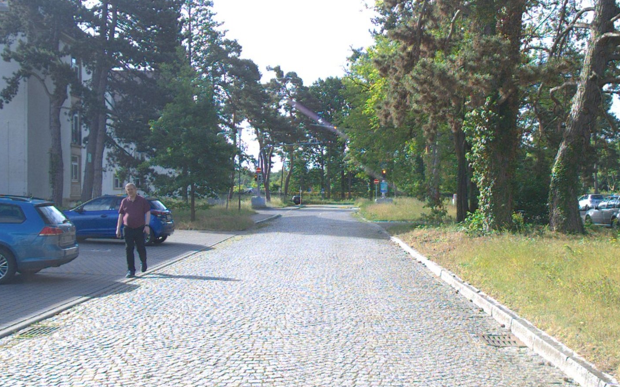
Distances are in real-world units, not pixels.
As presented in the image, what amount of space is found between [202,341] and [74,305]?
12.7 feet

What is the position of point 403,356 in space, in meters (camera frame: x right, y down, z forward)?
(0.90, 1.50, 6.76)

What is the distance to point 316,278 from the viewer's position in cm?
1286

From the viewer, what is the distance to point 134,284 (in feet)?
42.7

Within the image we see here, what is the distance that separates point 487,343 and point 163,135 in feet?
117

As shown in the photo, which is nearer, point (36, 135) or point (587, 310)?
point (587, 310)

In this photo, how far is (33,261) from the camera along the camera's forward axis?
12.6 metres

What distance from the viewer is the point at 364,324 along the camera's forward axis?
8.57m

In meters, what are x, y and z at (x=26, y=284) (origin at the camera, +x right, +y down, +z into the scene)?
(-5.01, 1.54, 12.78)

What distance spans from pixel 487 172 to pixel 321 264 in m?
6.33

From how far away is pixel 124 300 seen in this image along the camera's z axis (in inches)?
418

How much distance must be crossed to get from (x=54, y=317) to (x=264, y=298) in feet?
9.49

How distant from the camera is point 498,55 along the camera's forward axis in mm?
16457

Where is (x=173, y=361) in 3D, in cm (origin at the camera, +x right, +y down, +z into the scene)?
(-126, 148, 660)

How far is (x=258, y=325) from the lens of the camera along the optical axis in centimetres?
826

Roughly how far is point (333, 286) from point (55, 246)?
512 cm

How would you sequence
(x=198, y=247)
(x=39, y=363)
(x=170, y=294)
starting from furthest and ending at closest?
(x=198, y=247)
(x=170, y=294)
(x=39, y=363)

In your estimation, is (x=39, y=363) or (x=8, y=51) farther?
(x=8, y=51)

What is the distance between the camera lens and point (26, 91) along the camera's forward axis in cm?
4476

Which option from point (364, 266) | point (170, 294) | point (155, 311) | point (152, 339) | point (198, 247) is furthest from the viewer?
point (198, 247)

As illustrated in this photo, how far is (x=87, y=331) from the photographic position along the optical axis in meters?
8.52

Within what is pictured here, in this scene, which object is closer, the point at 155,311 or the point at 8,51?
the point at 155,311

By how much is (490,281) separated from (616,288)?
2.57 meters
